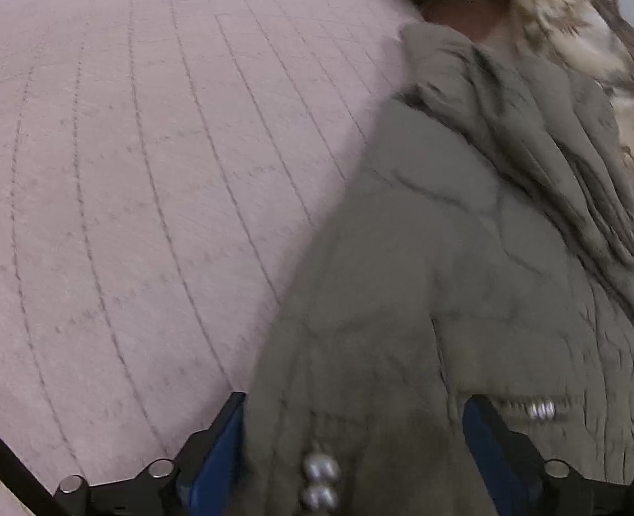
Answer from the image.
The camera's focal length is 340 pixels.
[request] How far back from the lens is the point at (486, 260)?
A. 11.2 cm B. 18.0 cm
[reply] B.
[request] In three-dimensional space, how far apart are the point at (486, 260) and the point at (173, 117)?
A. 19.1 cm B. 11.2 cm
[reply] A.
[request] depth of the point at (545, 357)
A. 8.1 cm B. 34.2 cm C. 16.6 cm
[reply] C.
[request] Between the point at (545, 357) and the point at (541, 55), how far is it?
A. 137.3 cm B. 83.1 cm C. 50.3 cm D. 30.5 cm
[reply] C.
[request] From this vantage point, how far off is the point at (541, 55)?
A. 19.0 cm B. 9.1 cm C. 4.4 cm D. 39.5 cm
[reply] D.
